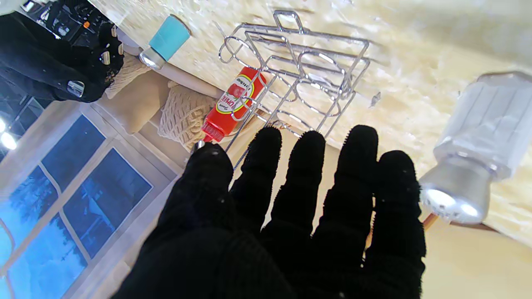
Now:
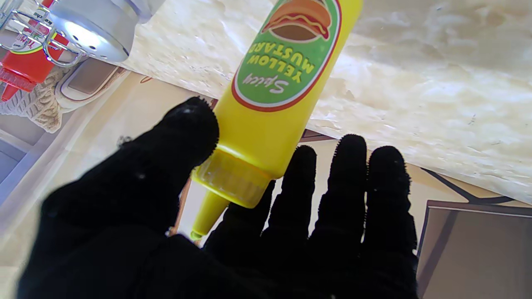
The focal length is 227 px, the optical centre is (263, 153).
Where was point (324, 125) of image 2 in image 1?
[502, 220]
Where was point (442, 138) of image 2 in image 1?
out of view
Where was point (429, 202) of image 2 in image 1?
out of view
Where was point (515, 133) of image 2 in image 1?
out of view
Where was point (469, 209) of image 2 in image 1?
out of view
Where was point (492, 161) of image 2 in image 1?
out of view
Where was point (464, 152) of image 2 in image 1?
out of view
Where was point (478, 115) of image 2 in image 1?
out of view
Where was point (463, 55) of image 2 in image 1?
out of view
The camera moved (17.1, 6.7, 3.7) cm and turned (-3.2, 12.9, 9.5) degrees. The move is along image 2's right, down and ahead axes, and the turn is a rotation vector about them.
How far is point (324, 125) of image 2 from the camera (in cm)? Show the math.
Same point in image 1: (502, 220)
Lens distortion: too large to triangulate
Estimated depth ≈ 34.0 cm
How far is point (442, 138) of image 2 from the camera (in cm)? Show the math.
Same point in image 1: out of view, so can't triangulate
Estimated depth ≈ 24.0 cm
